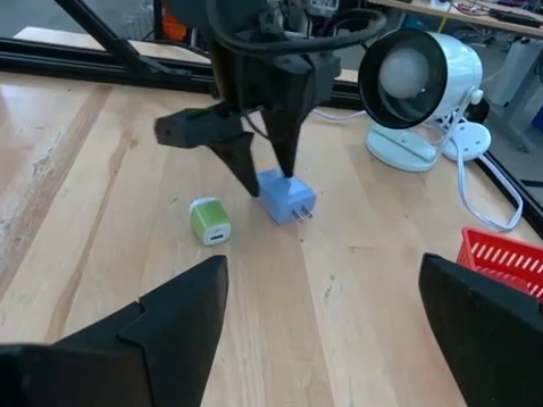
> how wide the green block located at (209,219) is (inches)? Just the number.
1.4
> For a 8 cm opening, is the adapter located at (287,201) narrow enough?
Yes
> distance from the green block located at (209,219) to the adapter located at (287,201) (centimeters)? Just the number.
7.9
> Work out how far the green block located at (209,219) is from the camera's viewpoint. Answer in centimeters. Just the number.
31.8
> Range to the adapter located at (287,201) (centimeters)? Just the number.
35.4
